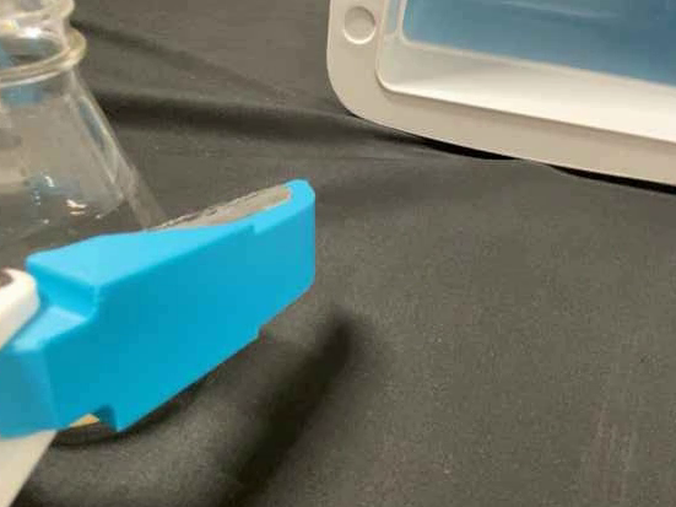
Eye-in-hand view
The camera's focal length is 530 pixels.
[request] Is pixel x=106, y=70 farther from the camera than pixel x=480, y=168?
[reply] Yes
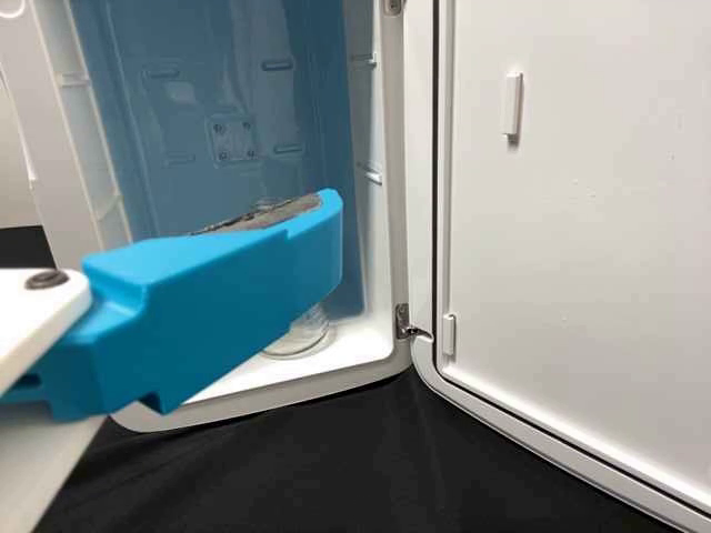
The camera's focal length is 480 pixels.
[request] Is pixel x=572, y=464 farther from the camera than pixel x=279, y=87?
[reply] No
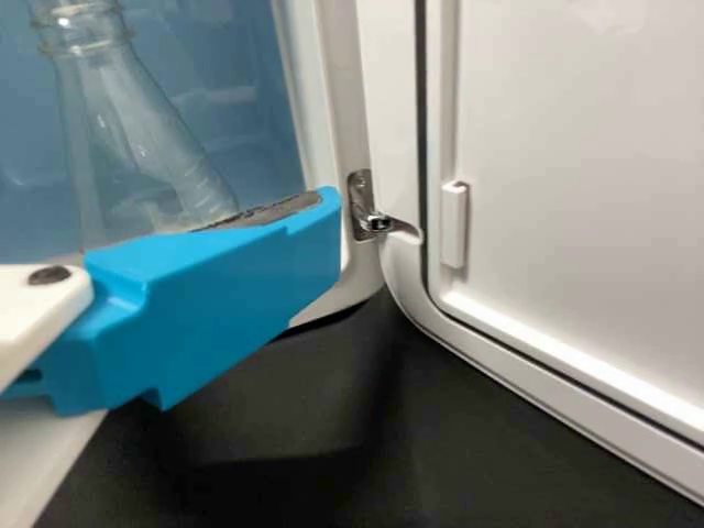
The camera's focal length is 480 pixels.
[request] Is pixel x=645, y=447 farther from the camera than pixel x=408, y=408?
[reply] No
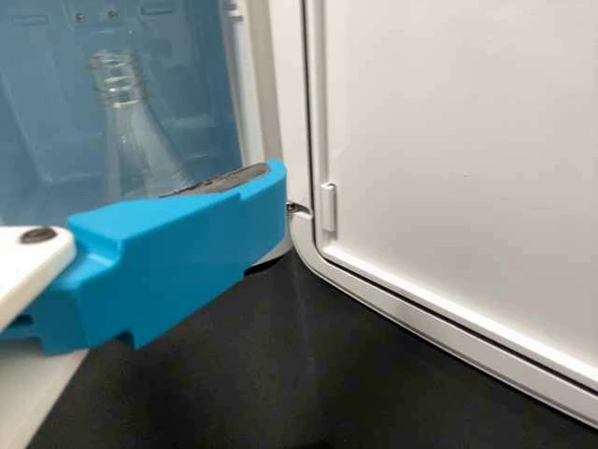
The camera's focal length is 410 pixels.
[request] Is pixel x=368, y=64 farther from the camera than pixel x=163, y=71?
[reply] No
